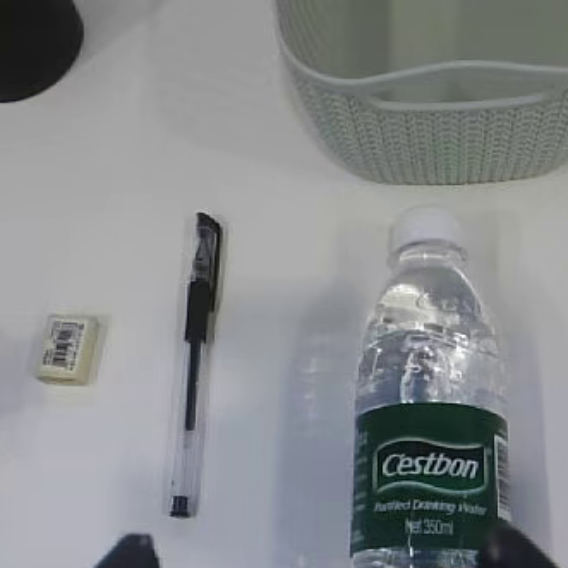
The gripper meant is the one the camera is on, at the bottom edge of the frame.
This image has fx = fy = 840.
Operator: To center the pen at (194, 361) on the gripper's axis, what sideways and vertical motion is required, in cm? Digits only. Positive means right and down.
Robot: (-5.0, 8.1)
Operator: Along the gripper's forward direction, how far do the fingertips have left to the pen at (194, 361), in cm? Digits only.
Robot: 26.2
